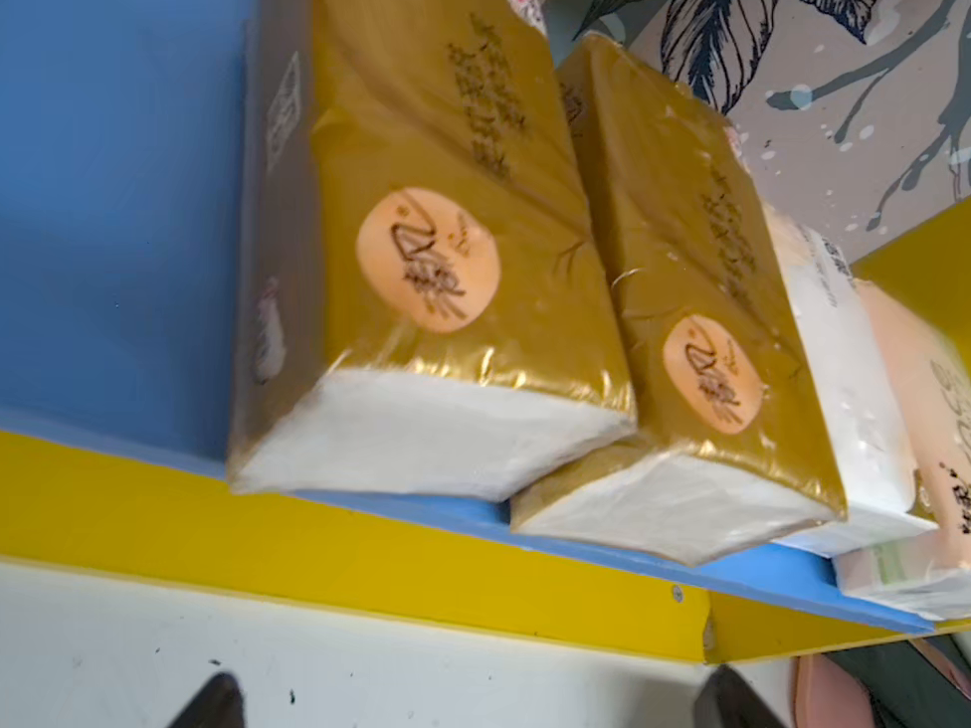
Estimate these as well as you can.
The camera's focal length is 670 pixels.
Prompt: If the soft gold foil tissue pack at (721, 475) were moved to the opposite side of the gripper, would it then be to the right of the gripper from the camera's view? Format: JSON
Response: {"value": "no"}

Prompt: To approach the soft gold foil tissue pack from its side facing toward the gripper, should you come in from the left or right, in the camera's view? Format: JSON
Response: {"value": "left"}

